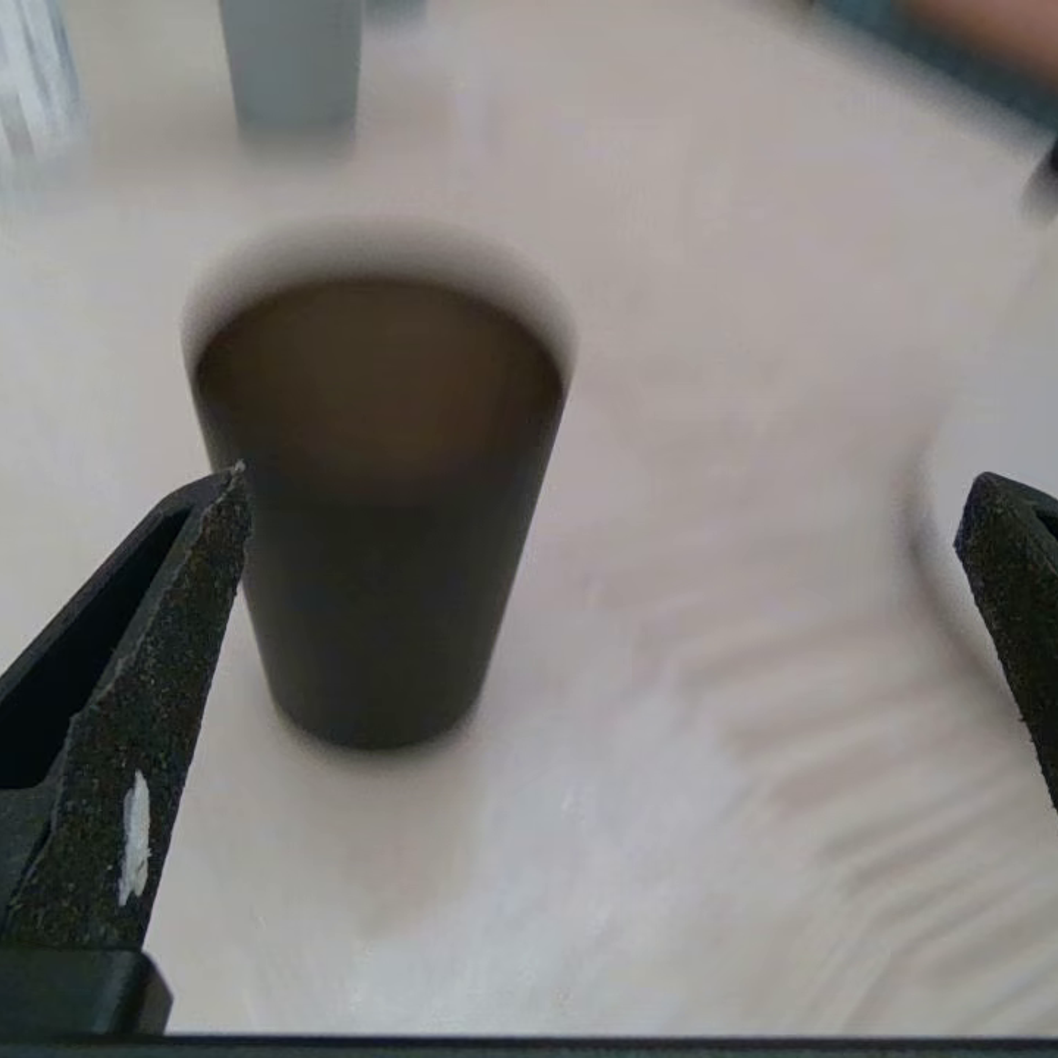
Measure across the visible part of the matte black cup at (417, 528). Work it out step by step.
Physical span ~ 12.2 cm
Endpoints: (349, 263), (466, 714)
Span in the image = sqrt((466 - 349)**2 + (714 - 263)**2) = 466 px
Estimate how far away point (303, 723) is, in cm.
26.2
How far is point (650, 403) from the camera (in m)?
0.388
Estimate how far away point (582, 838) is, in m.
0.255
